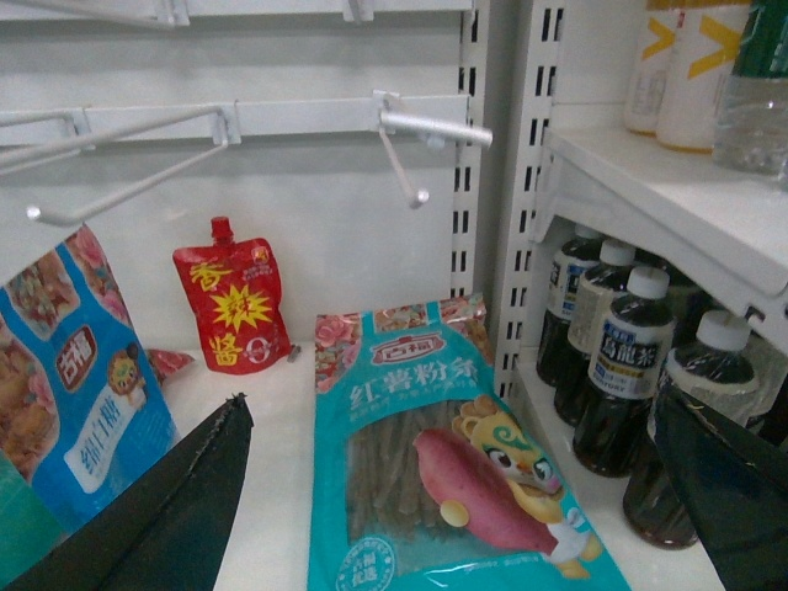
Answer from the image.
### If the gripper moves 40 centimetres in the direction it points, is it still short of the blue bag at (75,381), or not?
Nope.

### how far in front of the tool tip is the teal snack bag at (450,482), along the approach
Estimated 171 millimetres.

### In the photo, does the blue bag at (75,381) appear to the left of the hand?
Yep.

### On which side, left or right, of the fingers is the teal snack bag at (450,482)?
Right.

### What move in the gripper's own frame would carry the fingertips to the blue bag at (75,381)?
The gripper should go 209 millimetres to the left, 118 millimetres down and 162 millimetres forward.

